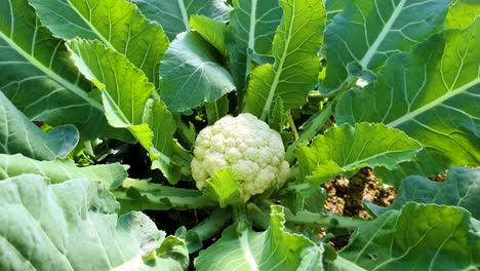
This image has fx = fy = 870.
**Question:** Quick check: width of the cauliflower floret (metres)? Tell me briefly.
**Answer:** Approximately 0.14 metres.

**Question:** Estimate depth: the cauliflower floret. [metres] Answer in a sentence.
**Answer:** Its depth is about 1.29 metres.

